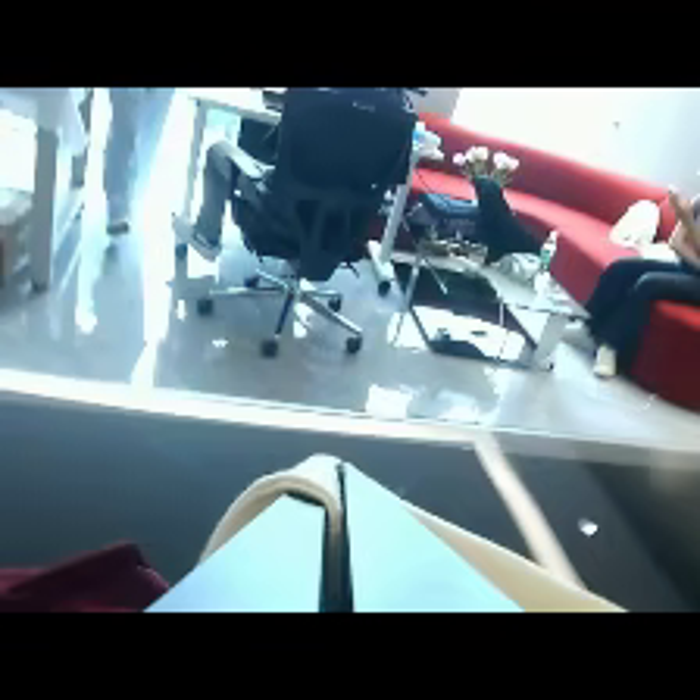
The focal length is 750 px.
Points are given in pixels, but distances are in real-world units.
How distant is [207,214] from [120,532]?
6.530 ft

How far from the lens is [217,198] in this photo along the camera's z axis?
2.660 m

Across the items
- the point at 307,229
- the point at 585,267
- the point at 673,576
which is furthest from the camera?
the point at 585,267

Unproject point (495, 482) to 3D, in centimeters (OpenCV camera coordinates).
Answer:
(24.3, 17.4, 107.8)

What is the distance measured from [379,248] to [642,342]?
3.706 ft

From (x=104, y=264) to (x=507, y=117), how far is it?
265.3cm

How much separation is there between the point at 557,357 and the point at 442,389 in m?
0.641

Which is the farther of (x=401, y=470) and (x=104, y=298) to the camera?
(x=104, y=298)

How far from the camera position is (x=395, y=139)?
6.975 feet

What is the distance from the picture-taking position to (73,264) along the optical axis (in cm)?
256.3

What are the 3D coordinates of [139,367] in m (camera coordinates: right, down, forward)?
(-0.515, 0.015, 2.068)

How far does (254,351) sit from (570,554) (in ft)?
4.772

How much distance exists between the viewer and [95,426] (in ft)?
3.287

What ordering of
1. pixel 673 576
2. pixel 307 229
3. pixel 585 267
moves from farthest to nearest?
pixel 585 267, pixel 307 229, pixel 673 576

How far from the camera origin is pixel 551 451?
3.858ft

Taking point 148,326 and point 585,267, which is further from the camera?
point 585,267

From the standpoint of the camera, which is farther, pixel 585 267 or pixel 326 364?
pixel 585 267

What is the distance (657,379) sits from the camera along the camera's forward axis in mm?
2805

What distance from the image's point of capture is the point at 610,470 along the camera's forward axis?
1.167 metres

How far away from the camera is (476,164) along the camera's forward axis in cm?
344.3

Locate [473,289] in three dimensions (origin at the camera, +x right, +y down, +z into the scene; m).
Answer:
(0.524, -0.260, 2.675)

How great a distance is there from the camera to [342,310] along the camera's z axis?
2713mm

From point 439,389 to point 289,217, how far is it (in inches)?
27.48
